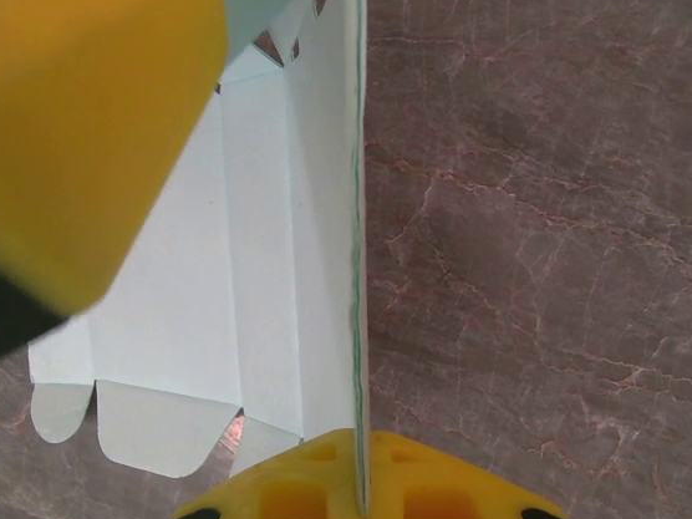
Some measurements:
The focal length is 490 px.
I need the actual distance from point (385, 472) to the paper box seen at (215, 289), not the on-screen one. Roughly 19.2 centimeters.
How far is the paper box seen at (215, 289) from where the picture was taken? 25.1 centimeters or so.
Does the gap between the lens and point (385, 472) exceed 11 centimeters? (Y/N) N
